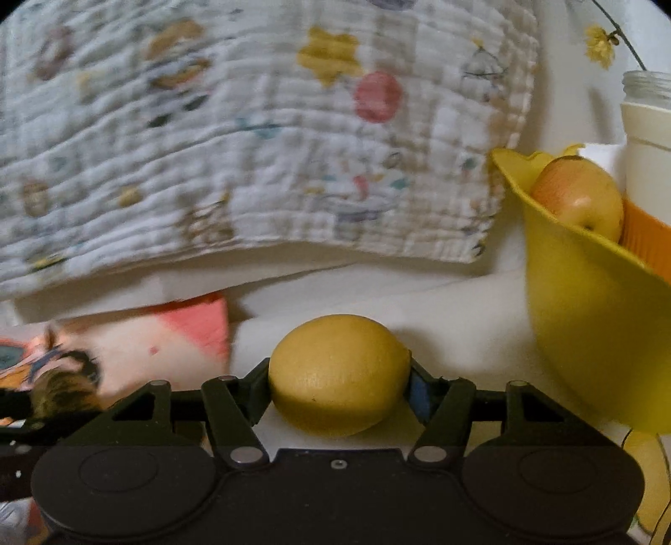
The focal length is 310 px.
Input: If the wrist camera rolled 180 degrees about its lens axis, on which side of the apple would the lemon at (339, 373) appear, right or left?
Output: Right
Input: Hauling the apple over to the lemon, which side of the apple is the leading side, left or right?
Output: Left
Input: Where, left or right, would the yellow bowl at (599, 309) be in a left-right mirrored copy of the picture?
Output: Left
